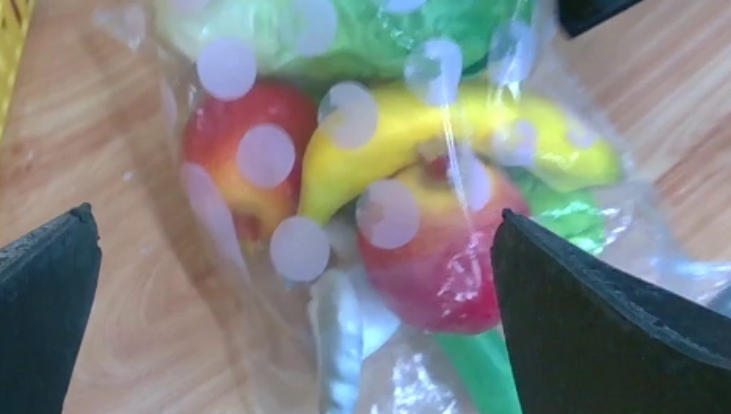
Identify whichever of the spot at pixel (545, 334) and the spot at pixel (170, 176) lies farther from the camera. The spot at pixel (170, 176).
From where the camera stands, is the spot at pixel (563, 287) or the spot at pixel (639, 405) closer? The spot at pixel (639, 405).
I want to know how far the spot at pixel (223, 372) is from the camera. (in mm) 337 millimetres.
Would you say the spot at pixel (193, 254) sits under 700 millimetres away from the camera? Yes.
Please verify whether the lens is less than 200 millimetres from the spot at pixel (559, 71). No.
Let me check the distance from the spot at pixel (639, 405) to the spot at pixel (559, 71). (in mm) 344 millimetres.
